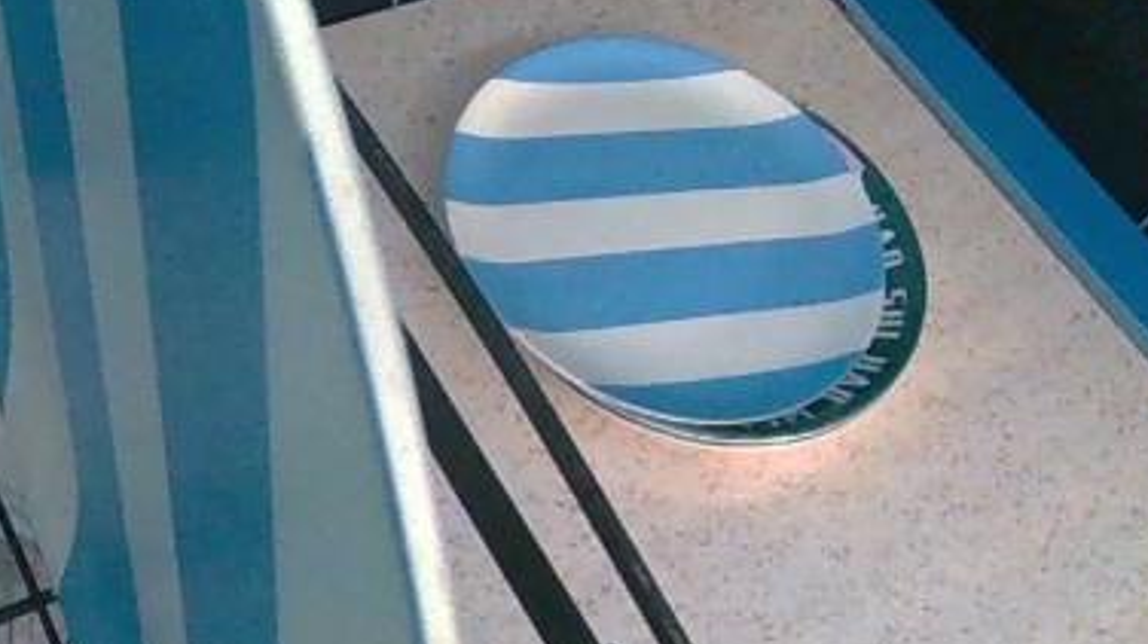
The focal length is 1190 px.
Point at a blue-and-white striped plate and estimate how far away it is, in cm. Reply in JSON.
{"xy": [661, 221], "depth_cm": 52.2}
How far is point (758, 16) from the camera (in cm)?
63.7
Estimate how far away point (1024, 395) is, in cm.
53.9
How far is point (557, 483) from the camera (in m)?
0.483
